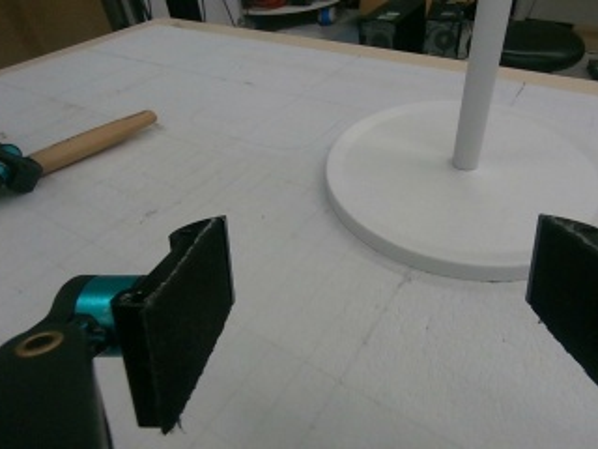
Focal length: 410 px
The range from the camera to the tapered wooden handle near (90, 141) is 36.6cm.
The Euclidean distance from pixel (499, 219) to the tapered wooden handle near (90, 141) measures 33.5cm.
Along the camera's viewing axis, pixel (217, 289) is 9.5cm out.
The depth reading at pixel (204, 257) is 8.9cm.
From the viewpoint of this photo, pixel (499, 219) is 24.2cm away.
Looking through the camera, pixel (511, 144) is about 30.4cm away.
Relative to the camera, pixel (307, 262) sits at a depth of 25.0cm.
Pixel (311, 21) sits 295.5cm from the camera.
